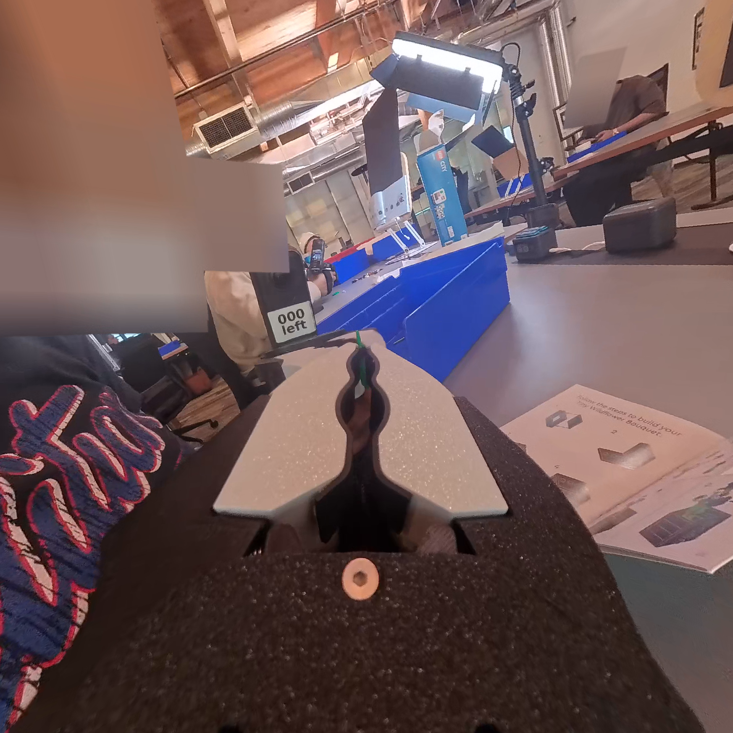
Out of point 671,170 and point 205,365, the one further from the camera is point 205,365.
In this photo, of point 433,397 and point 696,425, the one closer to the camera is point 433,397.
The range from the camera to point 364,273 is 1.5 m.
Point 275,30 and point 33,503 differ in depth, and the closer of them is point 33,503.
